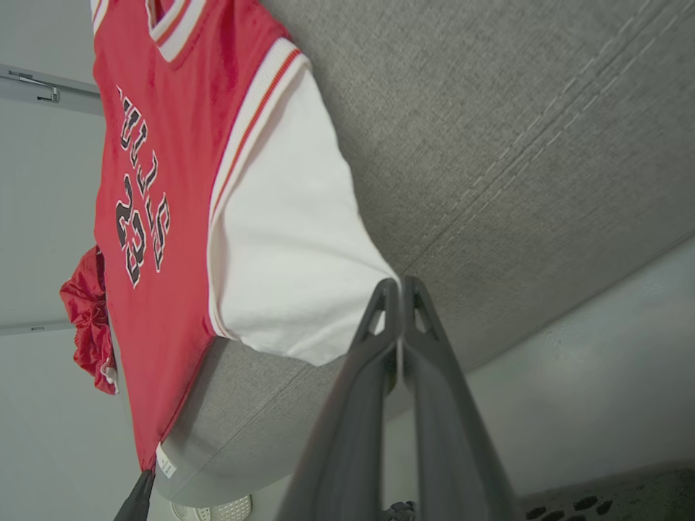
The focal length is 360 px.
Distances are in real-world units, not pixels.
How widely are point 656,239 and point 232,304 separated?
7.17 inches

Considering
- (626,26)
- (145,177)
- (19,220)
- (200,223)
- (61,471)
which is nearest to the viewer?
(626,26)

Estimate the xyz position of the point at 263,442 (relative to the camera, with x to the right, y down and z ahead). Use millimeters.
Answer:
(-70, 154, 311)

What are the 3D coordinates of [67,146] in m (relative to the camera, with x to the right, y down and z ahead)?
(-0.606, -0.248, 0.818)

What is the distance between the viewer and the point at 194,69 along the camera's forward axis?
175 mm

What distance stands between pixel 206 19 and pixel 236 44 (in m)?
0.021

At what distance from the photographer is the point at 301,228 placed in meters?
0.138

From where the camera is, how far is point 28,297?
1124 millimetres

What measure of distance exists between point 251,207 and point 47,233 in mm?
1098

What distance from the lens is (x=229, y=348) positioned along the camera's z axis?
0.811 ft

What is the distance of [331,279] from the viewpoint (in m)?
0.134

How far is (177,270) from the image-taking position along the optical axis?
24.6cm

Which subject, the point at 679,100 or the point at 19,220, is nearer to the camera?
the point at 679,100

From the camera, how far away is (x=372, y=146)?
13.5 centimetres

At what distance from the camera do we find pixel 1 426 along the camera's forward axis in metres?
1.155

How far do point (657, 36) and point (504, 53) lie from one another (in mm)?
39

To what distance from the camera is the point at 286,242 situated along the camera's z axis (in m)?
0.146

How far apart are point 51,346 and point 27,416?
22.4cm

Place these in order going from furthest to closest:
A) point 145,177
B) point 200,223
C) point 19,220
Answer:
point 19,220 → point 145,177 → point 200,223

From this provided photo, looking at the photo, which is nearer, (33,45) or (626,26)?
(626,26)

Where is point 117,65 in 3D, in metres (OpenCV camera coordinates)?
(-0.177, -0.151, 0.287)

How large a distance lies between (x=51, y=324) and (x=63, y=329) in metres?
0.037
